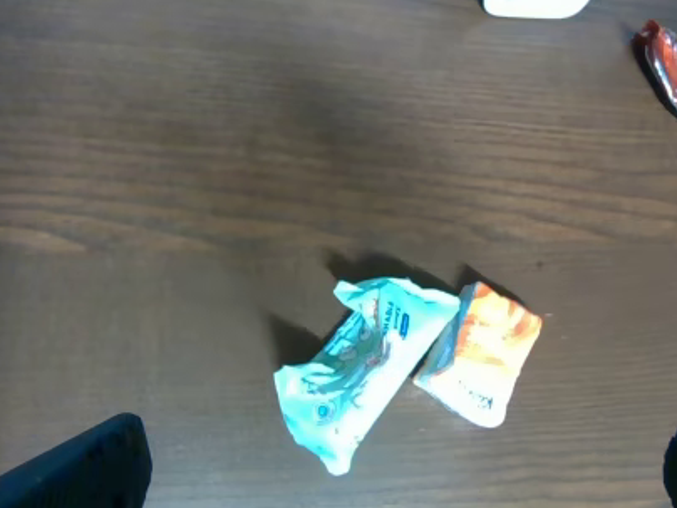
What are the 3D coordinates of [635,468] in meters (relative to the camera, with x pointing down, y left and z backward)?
(0.142, -0.197, -0.337)

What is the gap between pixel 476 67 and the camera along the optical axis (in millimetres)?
405

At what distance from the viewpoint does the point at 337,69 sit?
39.2 centimetres

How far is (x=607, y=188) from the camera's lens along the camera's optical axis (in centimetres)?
38.9

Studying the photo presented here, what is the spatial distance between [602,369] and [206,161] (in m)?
0.298

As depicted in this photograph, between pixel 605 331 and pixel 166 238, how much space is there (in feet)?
0.975

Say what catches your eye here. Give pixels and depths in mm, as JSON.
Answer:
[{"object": "orange packet", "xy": [483, 351], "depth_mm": 314}, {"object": "teal packet", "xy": [359, 369], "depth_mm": 301}]

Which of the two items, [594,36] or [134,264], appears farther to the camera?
[594,36]

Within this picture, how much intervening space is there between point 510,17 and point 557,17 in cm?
3.9

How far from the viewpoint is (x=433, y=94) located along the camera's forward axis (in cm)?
39.5

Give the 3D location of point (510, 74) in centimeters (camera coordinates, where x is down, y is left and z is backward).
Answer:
(-13.9, -13.3, -40.7)

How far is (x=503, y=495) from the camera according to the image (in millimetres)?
326

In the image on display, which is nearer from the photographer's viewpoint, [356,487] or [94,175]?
[356,487]

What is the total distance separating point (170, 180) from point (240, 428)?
0.523 ft

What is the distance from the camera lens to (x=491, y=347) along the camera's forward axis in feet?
1.037

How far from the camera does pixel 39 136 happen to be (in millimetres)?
358

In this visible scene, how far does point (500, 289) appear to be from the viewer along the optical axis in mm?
360

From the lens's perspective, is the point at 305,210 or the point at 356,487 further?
the point at 305,210
